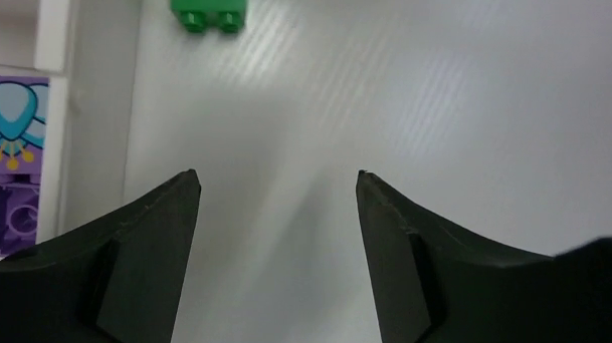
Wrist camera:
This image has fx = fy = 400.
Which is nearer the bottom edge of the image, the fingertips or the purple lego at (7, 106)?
the fingertips
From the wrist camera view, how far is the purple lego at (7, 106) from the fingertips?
10.4 cm
